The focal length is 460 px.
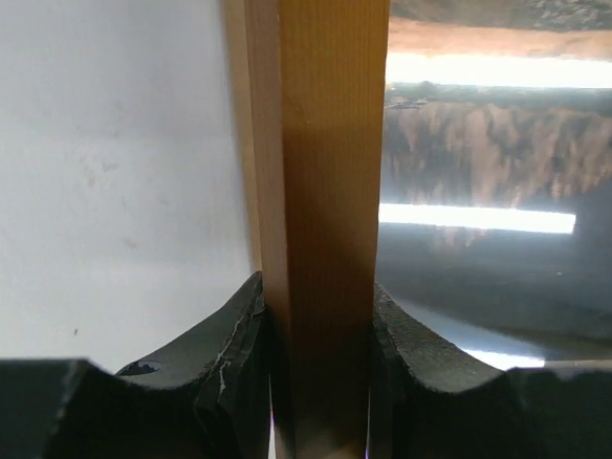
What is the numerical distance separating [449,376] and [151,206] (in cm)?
18.8

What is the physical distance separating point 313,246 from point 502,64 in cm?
15.0

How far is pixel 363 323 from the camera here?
97 mm

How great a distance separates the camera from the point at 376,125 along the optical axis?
84 mm

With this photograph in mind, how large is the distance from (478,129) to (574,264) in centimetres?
9.7

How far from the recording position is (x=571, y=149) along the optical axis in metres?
0.205

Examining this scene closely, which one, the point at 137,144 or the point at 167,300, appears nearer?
the point at 137,144

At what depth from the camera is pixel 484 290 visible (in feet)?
0.784

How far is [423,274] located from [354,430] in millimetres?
136

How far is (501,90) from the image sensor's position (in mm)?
194

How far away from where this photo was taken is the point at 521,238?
0.225 metres

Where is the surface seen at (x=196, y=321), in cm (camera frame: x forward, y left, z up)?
(25.3, 6.3, -5.2)

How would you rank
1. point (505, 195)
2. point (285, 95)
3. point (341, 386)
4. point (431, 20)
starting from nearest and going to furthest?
point (285, 95) → point (341, 386) → point (431, 20) → point (505, 195)

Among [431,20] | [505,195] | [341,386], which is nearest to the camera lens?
[341,386]

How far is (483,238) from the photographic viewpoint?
22.5cm

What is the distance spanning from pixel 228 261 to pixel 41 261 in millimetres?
99

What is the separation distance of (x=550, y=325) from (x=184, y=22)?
0.809 ft

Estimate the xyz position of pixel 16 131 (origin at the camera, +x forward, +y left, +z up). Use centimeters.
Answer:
(20.8, 13.5, 4.5)

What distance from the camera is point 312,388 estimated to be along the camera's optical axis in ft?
0.332

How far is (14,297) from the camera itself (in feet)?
0.810

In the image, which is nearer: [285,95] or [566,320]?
[285,95]

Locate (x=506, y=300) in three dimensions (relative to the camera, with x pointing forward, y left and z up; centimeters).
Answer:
(24.2, -11.0, -3.9)

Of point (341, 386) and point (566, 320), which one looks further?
point (566, 320)
